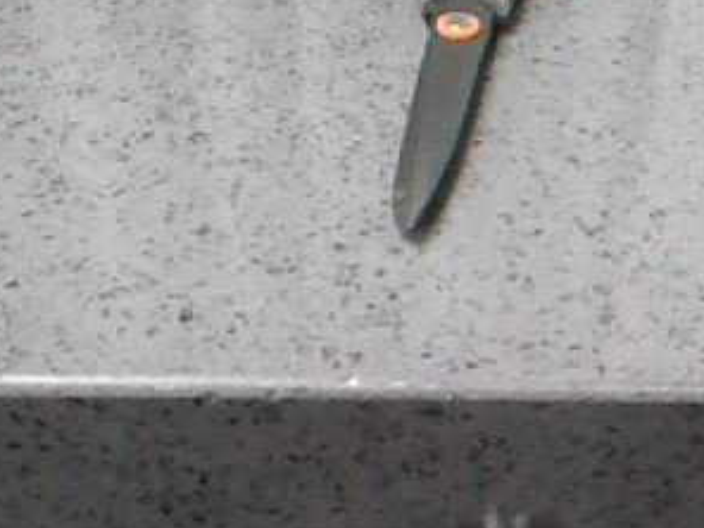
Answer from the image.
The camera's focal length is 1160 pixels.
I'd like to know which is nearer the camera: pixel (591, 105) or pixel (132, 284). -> Pixel (132, 284).
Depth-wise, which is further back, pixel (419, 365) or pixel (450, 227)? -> Pixel (450, 227).
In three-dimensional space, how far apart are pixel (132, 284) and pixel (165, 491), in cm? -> 3.8 centimetres.
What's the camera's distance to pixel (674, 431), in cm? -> 19.7 centimetres.
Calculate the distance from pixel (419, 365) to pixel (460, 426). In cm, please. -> 1.3 centimetres.
